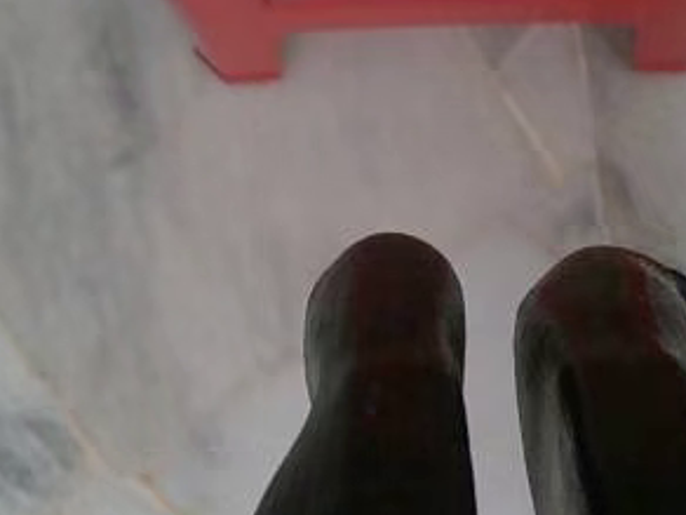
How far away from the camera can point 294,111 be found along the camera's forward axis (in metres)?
0.65

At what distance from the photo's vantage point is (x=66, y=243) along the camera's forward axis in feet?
2.20

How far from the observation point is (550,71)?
62.7 cm

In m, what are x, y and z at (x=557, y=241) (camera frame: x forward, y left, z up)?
(0.629, -0.144, 0.011)

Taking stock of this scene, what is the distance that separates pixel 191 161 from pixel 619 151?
0.942 ft

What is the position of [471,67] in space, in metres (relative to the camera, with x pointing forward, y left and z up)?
(0.633, -0.086, 0.127)

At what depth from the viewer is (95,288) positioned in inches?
26.31

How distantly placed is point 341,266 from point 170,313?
572mm

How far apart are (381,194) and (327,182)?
37 millimetres

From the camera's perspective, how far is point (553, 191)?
0.63 m

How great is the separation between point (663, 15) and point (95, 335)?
42.1 centimetres

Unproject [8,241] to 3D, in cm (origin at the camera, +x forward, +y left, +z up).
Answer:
(67.6, 22.8, 1.1)

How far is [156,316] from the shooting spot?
66.3 cm

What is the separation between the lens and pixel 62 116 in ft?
2.19

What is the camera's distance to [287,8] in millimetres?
520

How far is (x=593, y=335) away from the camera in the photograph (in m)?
0.08

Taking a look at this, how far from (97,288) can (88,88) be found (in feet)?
0.45
